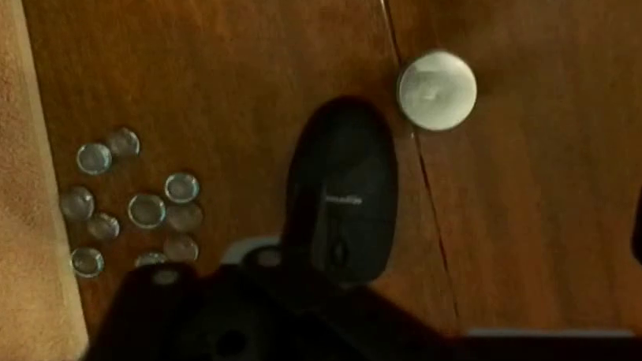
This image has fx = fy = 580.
Could you estimate how far the lid at [438, 91] is from the camera? Roughly is fine. Answer: 310 mm, roughly.
Let's figure out how wide the lid at [438, 91] is. Roughly is fine. Answer: Probably around 43 mm.
how far between the lid at [438, 91] and the black mouse at [352, 170]
Roughly is fine. Answer: 63 mm or so.
